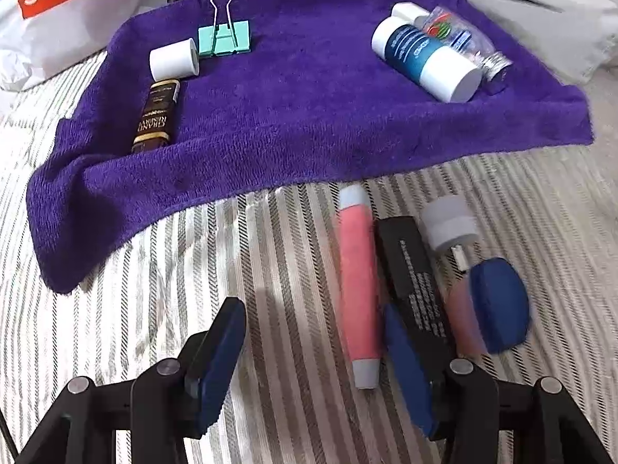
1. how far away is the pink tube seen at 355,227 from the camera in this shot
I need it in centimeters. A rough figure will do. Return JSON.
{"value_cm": 14}
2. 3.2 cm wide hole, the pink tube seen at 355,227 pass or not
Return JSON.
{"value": true}
